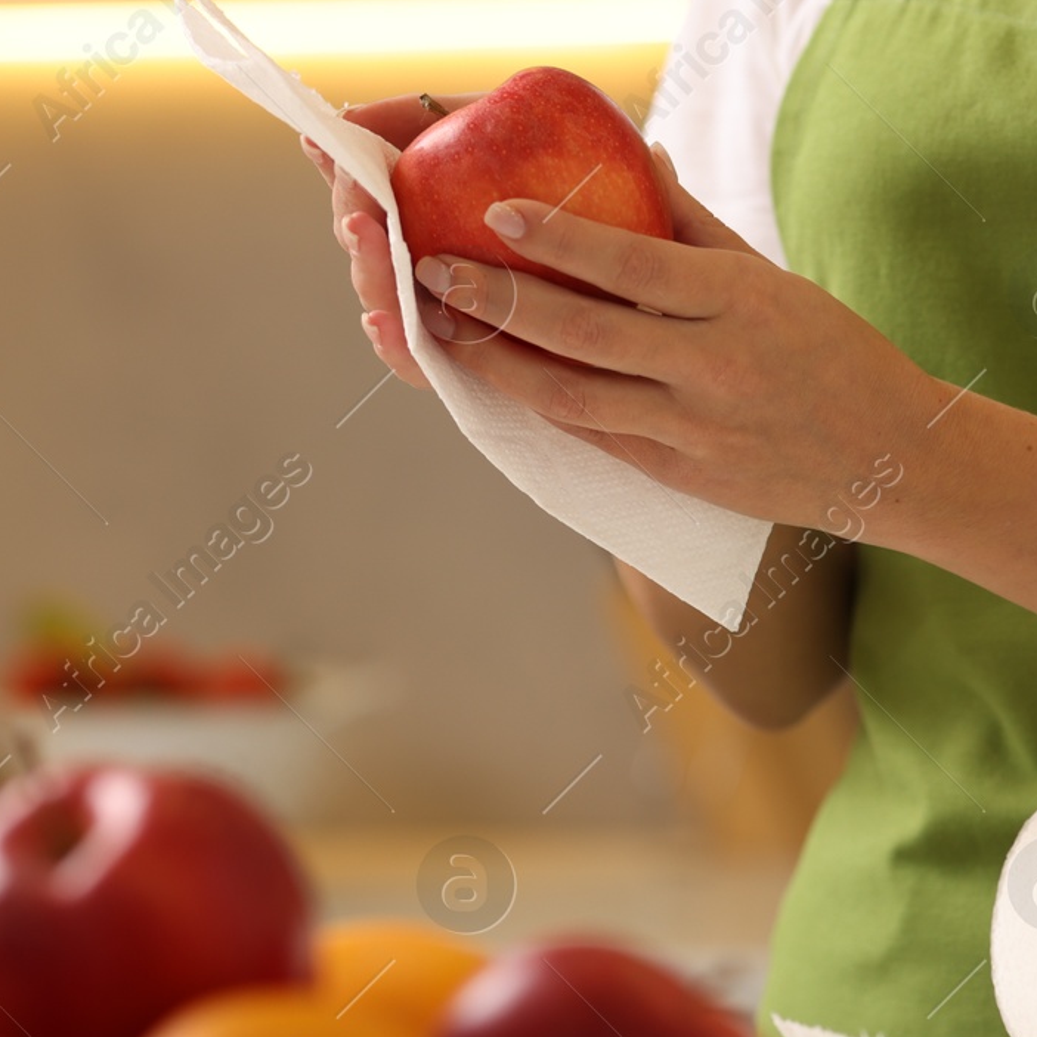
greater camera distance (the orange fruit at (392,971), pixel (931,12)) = pixel (931,12)
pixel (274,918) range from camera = 28.1 inches
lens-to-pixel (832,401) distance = 37.8 inches
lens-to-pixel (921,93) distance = 46.0 inches
